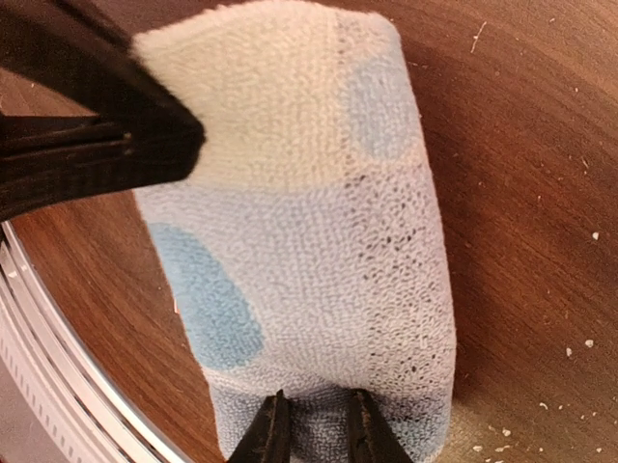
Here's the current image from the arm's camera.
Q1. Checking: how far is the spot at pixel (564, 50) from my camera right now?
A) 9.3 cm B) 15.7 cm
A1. A

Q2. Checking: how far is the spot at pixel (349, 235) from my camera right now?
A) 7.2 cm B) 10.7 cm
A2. A

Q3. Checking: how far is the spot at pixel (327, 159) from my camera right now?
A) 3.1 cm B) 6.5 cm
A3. B

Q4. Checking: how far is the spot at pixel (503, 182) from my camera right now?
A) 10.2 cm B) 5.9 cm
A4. A

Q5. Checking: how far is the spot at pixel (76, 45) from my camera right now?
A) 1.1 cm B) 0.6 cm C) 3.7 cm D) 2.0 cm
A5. C

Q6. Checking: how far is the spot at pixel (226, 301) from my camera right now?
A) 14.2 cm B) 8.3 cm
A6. B

